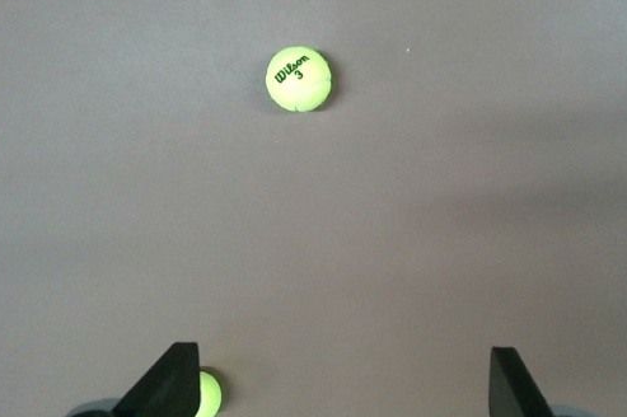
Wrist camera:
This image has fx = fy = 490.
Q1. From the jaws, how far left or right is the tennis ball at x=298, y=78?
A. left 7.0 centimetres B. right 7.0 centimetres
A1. A. left 7.0 centimetres

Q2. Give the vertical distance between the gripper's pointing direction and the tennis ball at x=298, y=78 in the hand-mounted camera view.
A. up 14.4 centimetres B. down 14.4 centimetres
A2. A. up 14.4 centimetres

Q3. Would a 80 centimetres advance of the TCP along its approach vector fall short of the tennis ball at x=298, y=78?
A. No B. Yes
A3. A. No

